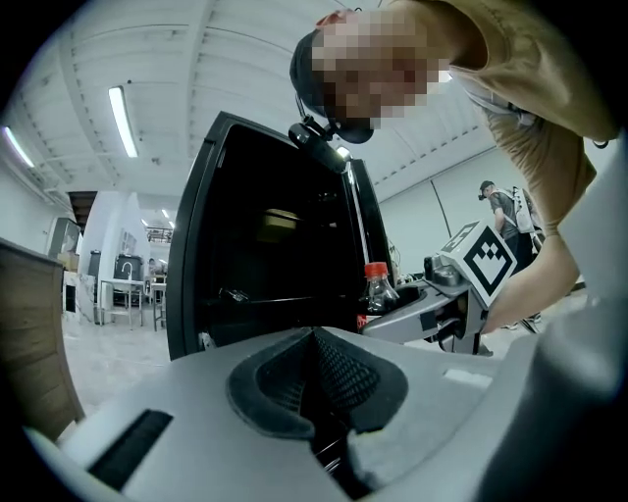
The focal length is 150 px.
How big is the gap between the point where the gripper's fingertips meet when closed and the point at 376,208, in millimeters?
328

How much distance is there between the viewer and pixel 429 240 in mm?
2493

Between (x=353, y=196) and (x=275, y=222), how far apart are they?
23.2 cm

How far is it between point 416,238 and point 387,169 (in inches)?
63.20

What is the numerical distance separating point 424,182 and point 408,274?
198.5cm

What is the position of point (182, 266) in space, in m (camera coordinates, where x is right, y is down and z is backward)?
(-0.163, 0.018, -0.149)

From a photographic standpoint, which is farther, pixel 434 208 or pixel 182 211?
pixel 434 208

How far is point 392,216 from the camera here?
3.162m

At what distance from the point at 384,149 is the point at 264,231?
9.569 feet

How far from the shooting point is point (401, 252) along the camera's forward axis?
9.759ft

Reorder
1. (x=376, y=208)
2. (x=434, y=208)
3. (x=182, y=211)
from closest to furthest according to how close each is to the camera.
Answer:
(x=182, y=211), (x=376, y=208), (x=434, y=208)

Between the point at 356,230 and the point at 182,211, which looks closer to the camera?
the point at 182,211

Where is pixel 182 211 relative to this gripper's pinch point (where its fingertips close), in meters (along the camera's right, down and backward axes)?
(-0.183, -0.108, -0.046)

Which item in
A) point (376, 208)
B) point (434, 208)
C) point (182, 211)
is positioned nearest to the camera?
point (182, 211)

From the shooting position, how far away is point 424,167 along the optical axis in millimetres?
2337

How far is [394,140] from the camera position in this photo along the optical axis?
200.2 cm

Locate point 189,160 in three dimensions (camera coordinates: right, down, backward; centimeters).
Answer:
(-200.5, -149.8, -176.7)

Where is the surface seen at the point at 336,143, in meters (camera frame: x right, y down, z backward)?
(0.387, -1.791, -2.110)

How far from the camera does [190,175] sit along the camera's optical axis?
0.551ft

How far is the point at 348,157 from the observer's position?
1.296 ft

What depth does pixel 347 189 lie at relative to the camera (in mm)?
395

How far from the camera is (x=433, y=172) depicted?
2243 mm

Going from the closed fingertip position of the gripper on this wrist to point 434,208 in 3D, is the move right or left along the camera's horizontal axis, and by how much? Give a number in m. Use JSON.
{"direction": "right", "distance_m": 2.419}

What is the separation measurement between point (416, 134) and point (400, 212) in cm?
163.7

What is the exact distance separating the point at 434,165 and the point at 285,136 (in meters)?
3.419
